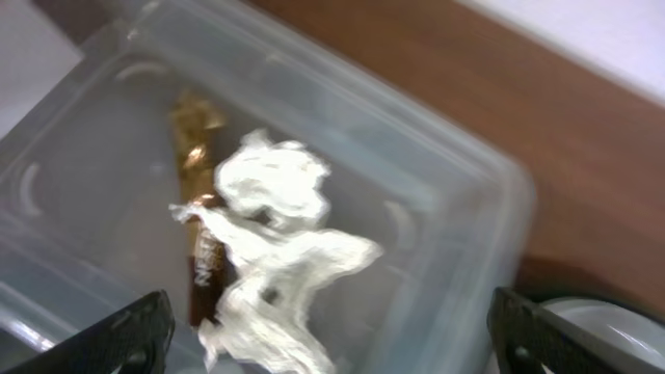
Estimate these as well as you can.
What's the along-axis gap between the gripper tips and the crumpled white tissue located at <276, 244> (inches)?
4.6 in
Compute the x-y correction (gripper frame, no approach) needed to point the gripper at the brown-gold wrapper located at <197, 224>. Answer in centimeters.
8.9 cm left and 4.6 cm down
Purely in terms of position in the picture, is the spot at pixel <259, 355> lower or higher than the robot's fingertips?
lower
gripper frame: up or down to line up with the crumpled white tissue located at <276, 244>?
down
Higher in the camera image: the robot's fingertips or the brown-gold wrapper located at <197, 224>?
the brown-gold wrapper located at <197, 224>
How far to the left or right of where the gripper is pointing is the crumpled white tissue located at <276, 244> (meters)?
0.038 m left
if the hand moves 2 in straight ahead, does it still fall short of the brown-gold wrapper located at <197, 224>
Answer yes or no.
yes
